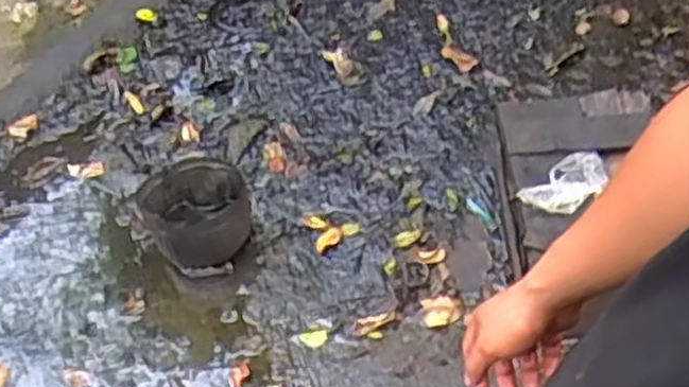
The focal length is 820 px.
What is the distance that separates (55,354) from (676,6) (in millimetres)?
1661

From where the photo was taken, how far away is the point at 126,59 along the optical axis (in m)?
2.09

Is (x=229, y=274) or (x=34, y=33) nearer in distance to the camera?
(x=229, y=274)

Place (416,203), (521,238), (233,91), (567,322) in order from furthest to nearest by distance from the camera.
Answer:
(233,91)
(416,203)
(521,238)
(567,322)

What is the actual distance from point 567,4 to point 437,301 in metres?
0.94

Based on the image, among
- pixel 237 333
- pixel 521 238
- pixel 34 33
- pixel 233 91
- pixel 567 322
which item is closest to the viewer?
pixel 567 322

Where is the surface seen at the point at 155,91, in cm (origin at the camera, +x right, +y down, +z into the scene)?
(-46.7, -25.2, 203.5)

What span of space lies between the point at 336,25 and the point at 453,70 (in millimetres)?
344

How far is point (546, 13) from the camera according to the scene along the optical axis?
209.1 centimetres

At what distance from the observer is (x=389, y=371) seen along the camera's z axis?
151.2cm

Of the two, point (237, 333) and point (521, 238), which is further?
point (237, 333)

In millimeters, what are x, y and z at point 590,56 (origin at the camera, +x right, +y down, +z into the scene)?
(587, -326, 1970)

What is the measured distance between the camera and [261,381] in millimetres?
1523

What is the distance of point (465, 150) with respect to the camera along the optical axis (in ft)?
6.02

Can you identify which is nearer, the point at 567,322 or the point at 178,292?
the point at 567,322

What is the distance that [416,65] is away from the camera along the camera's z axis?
79.52 inches

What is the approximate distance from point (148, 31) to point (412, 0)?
0.70 metres

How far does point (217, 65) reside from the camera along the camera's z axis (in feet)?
6.74

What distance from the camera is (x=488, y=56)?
200.8 cm

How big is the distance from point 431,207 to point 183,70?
74.6 centimetres

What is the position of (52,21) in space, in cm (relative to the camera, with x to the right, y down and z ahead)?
(-79.9, -47.1, 225.6)

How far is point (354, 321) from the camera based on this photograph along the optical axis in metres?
1.58

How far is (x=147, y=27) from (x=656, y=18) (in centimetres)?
129.2
